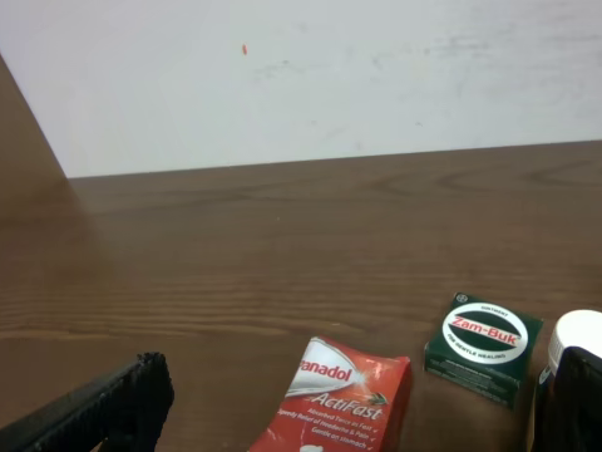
If the camera photo were rotated 360 degrees, which side of the white cap at (588, 330) would the red Panadol packet at (343, 407) appear on: left or right?
A. right
B. left
B
If this photo were rotated 90 degrees counterclockwise, would the red Panadol packet at (343, 407) be below or above the white cap at (588, 330)?
A. above
B. below
B
Would the green Zam-Buk box at (479, 347) appear on the left or right if this photo were shown mirrored?
A. right
B. left
B
